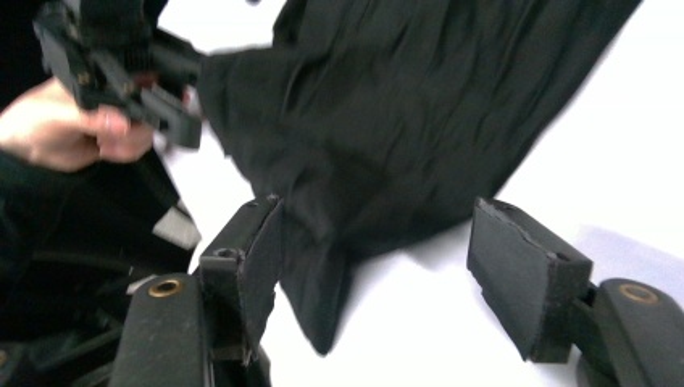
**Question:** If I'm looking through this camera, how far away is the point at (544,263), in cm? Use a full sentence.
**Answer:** Relative to the camera, the point at (544,263) sits at a depth of 6.8 centimetres.

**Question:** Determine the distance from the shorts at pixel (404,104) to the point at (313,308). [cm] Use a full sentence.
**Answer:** distance from the shorts at pixel (404,104) to the point at (313,308) is roughly 10.1 centimetres

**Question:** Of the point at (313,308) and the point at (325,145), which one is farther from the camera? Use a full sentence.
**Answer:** Seen from the camera, of the point at (325,145) and the point at (313,308) the further one is the point at (325,145).

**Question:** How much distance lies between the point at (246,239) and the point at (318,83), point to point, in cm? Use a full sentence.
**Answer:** Going straight from the point at (246,239) to the point at (318,83) covers 15.1 centimetres.

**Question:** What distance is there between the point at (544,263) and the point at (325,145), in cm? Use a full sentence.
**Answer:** The 3D distance between the point at (544,263) and the point at (325,145) comes to 13.4 centimetres.

